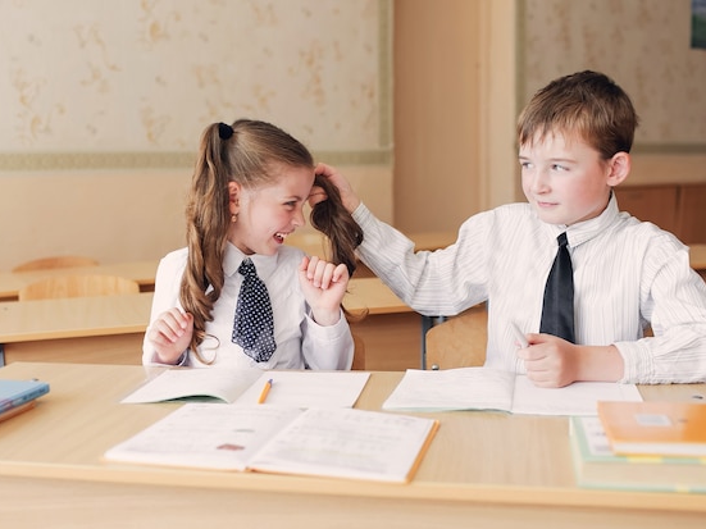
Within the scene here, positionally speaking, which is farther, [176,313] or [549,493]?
[176,313]

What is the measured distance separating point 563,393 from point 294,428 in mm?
483

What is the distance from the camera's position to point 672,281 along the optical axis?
1.75 metres

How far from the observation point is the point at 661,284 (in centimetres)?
177

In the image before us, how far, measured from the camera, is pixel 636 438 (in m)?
1.15

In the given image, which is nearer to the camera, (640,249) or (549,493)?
(549,493)

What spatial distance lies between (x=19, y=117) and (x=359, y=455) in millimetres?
4120

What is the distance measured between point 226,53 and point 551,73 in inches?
92.0

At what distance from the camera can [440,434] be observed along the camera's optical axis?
133cm

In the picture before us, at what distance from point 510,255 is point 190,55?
358 centimetres

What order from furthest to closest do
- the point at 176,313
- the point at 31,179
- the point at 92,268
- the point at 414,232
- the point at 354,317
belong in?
the point at 414,232 > the point at 31,179 > the point at 92,268 > the point at 354,317 > the point at 176,313

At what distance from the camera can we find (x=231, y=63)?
5.27 m

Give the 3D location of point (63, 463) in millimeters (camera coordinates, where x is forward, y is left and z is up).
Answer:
(1239, 393, -270)

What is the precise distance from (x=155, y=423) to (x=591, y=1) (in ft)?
19.0

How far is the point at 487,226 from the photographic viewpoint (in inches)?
81.1

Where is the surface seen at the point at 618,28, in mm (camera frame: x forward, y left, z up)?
(6610, -1918, 1704)

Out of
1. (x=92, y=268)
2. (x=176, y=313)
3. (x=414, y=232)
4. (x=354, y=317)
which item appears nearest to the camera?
(x=176, y=313)

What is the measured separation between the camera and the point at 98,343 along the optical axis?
2625 millimetres

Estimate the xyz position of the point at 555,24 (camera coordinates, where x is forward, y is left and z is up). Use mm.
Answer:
(6272, -1389, 1644)

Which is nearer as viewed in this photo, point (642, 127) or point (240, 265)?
point (240, 265)

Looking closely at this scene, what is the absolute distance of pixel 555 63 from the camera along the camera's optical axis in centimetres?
630

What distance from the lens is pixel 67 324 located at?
102 inches

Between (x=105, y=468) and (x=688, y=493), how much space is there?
0.74m
